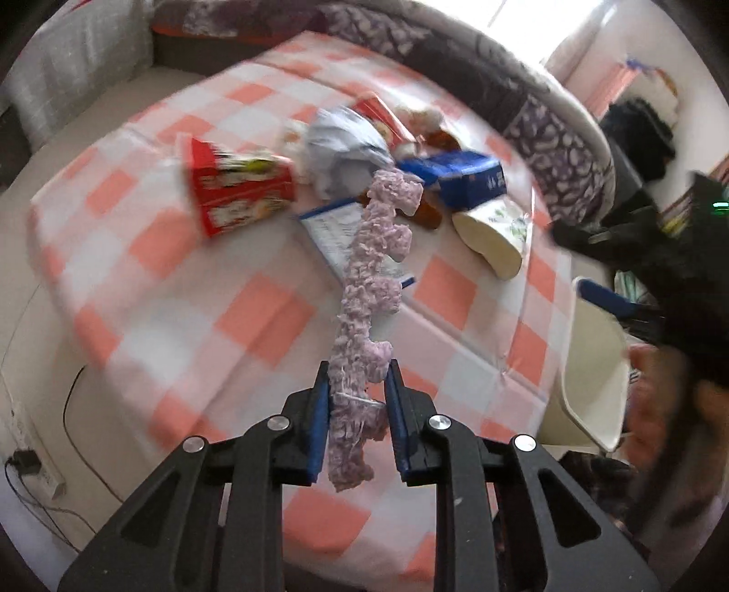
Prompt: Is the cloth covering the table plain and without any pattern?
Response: No, the cloth has a pattern on it.

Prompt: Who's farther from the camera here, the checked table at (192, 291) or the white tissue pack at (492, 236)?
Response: The white tissue pack, by depth.

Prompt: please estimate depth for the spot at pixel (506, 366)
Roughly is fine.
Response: Somewhere near 248 mm.

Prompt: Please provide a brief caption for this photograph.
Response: Gripper over a cluttered table

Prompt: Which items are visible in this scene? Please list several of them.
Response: Pink fluffy strip, red packages, blue box, paper cup, crumpled grey material, tablecloth

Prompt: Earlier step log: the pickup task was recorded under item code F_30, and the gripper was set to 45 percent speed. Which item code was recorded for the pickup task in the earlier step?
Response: F_30

